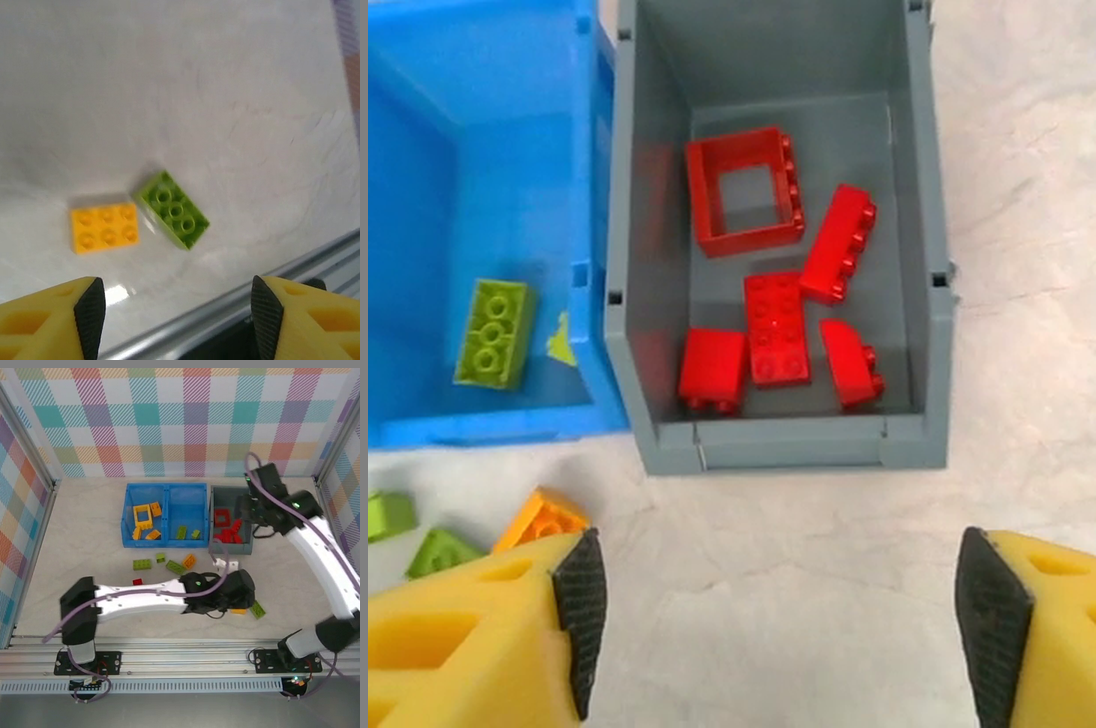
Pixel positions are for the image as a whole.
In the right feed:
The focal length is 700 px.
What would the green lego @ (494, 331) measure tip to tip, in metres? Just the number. 0.066
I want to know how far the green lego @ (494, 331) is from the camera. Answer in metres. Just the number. 0.420
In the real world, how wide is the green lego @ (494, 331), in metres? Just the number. 0.038
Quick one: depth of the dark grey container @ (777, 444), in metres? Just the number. 0.341
